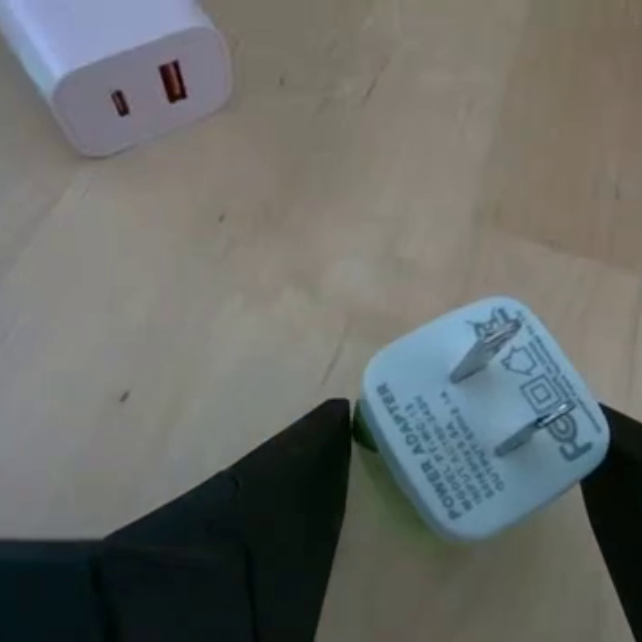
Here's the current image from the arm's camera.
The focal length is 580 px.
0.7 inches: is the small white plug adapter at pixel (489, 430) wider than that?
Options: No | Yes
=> Yes
